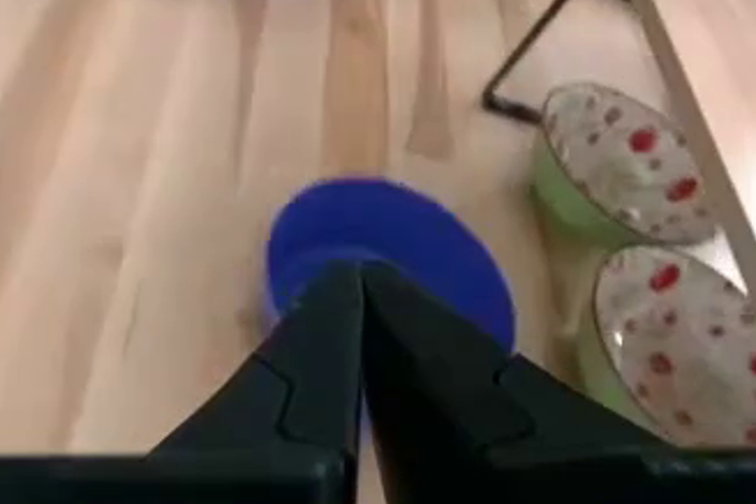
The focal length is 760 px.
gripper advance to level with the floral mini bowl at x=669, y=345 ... 9.7 inches
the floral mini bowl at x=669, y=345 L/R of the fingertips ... right
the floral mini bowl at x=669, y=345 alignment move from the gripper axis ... right by 7.3 inches, down by 6.7 inches
